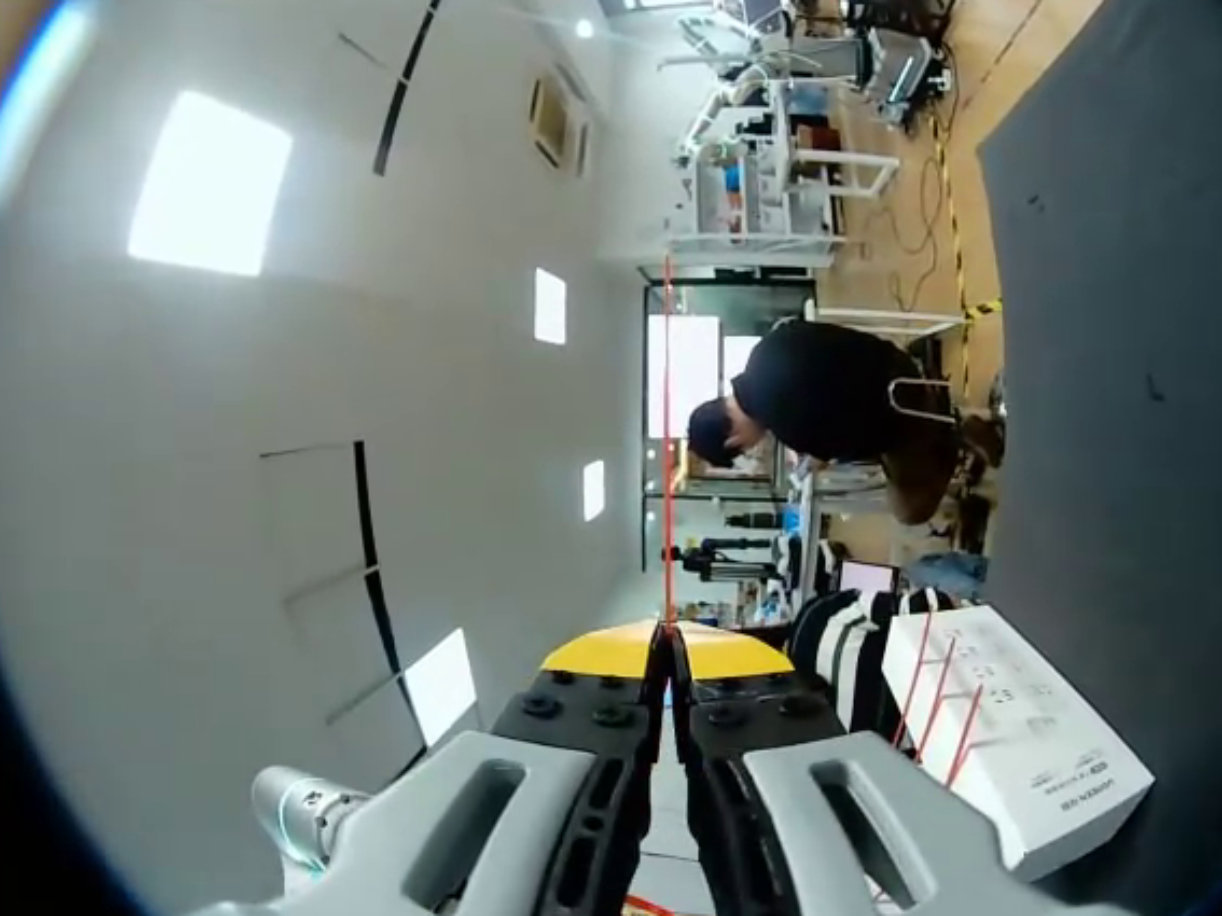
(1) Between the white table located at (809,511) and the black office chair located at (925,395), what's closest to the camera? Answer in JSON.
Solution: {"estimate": "black office chair"}
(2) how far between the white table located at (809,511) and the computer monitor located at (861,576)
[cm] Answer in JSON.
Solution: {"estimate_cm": 57.6}
